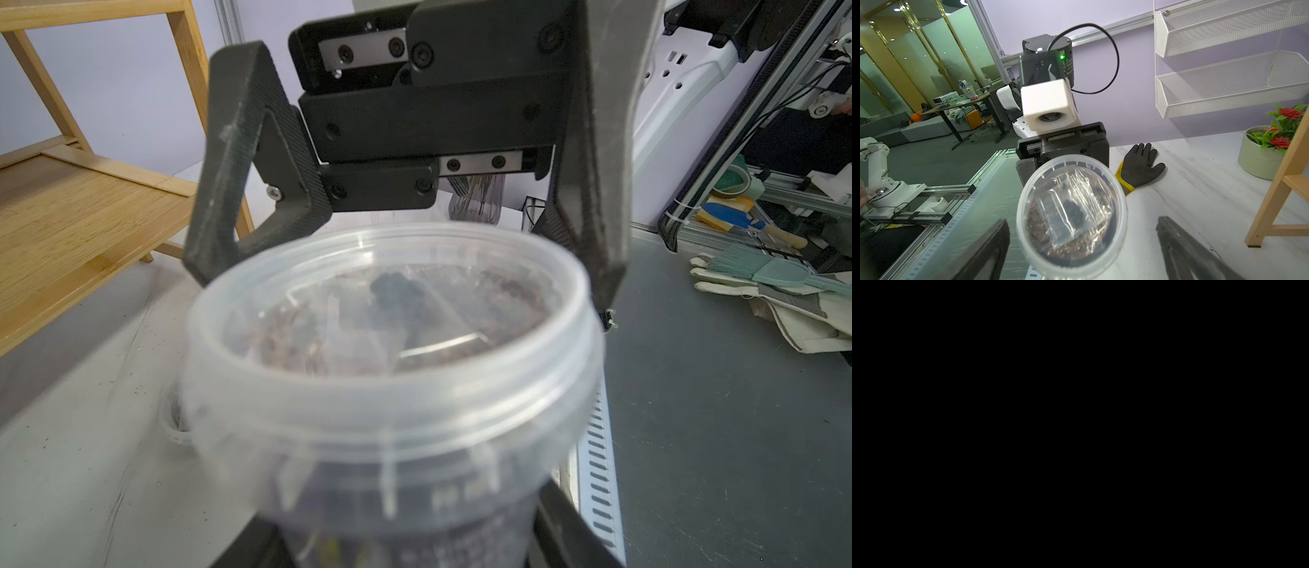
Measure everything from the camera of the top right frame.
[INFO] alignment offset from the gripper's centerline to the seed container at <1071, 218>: 0.7 cm to the left; 0.2 cm up
